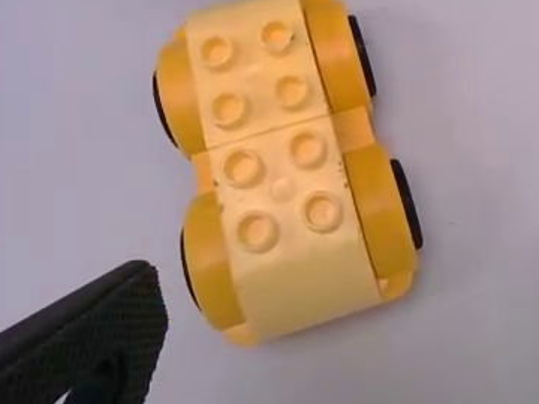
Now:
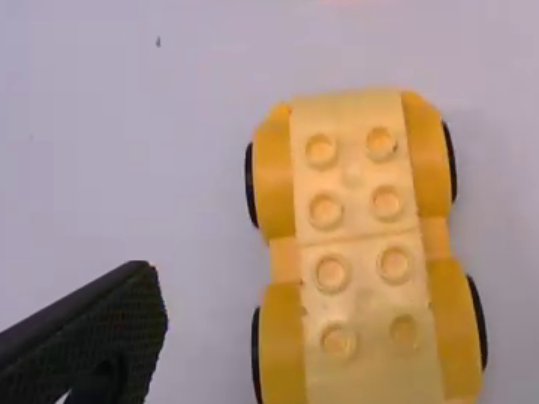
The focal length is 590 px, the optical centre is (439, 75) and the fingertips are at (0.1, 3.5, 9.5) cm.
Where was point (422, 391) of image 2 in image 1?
[351, 271]
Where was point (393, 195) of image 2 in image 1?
[296, 84]
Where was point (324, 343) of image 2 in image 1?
[243, 234]
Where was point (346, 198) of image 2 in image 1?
[249, 94]
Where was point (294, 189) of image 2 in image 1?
[197, 95]
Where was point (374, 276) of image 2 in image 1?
[286, 164]
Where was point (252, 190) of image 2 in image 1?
[161, 107]
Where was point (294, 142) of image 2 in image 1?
[191, 50]
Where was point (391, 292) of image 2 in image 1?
[305, 177]
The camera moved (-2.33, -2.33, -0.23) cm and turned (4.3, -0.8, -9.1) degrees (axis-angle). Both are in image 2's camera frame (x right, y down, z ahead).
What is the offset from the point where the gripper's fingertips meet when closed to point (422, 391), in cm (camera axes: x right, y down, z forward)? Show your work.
Match in image 1: (351, 271)
Lens distortion: small
Corrected for the turn = (351, 271) rotated by (-4.3, 0.8, 9.1) degrees = (323, 304)
Parallax in x = 323 - 422 = -99 px
Pixels from centre = 323 - 439 = -116 px
Depth = (focal length · move right - pixels from centre · move ahead) / parallax = (590 · (-2.33) - (-116) · (-0.23)) / (-99) = (-1374.7 - 26.68) / (-99) = -1401.38 / (-99) = 14.2 cm
Right of the camera = (x - centre x) · depth / focal length = (422 - 439) · 14.2 / 590 = -0.4 cm
Down from the camera = (y - centre y) · depth / focal length = (391 - 75) · 14.2 / 590 = 7.6 cm
From the fingertips = (right, down, depth) - fingertips = (-0.4, 7.6, 14.2) - (0.1, 3.5, 9.5) = (-0.5, 4.1, 4.7) cm
If I closed now, would that point be between the fingertips? no
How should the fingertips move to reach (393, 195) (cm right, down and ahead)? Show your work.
Match in image 1: (296, 84)
Lens distortion: small
Corrected for the turn = (296, 84) rotated by (-4.3, 0.8, 9.1) degrees = (301, 106)
Parallax in x = 301 - 393 = -92 px
Pixels from centre = 301 - 439 = -138 px
Depth = (focal length · move right - pixels from centre · move ahead) / parallax = (590 · (-2.33) - (-138) · (-0.23)) / (-92) = (-1374.7 - 31.74) / (-92) = -1406.44 / (-92) = 15.3 cm
Right of the camera = (x - centre x) · depth / focal length = (393 - 439) · 15.3 / 590 = -1.2 cm
Down from the camera = (y - centre y) · depth / focal length = (195 - 75) · 15.3 / 590 = 3.1 cm
From the fingertips = (right, down, depth) - fingertips = (-1.2, 3.1, 15.3) - (0.1, 3.5, 9.5) = (-1.3, -0.4, 5.8) cm
If I closed now, would that point be between the fingertips? no
